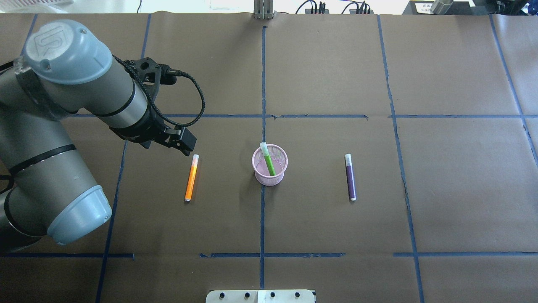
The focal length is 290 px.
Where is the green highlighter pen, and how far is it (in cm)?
(263, 146), 75.6 cm
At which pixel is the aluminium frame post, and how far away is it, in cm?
(263, 9), 99.2 cm
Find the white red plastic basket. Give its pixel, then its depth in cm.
(6, 6), 114.1 cm
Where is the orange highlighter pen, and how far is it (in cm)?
(195, 160), 84.1 cm
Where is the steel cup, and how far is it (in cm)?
(439, 7), 107.5 cm
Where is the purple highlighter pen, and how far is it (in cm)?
(351, 180), 81.7 cm
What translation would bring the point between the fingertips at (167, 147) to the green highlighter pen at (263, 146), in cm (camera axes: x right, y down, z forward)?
20.1, -0.5, 13.1
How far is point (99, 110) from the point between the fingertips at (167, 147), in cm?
23.3
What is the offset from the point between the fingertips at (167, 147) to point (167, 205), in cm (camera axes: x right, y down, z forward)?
-6.2, 15.3, 17.2
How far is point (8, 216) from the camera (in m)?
0.354
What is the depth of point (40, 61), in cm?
31.4
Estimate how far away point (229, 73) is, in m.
0.948
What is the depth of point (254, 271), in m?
0.740
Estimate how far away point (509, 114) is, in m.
0.902
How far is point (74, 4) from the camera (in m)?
1.191
